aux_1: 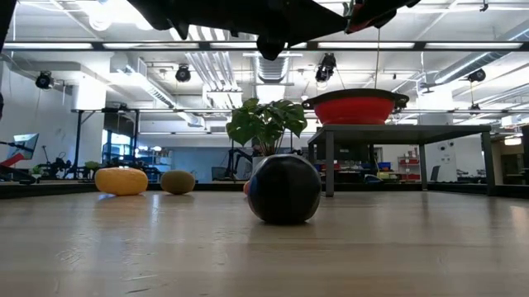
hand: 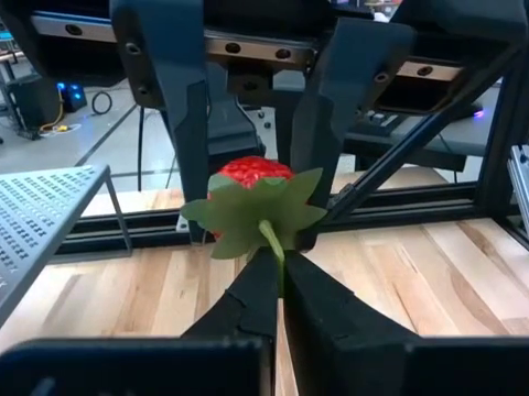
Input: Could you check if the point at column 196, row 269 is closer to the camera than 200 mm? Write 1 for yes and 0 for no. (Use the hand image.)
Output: 0
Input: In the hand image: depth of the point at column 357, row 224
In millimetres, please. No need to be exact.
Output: 508
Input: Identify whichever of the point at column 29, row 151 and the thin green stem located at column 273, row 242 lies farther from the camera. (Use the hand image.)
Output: point at column 29, row 151
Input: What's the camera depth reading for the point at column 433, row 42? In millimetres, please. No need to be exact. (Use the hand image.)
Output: 146
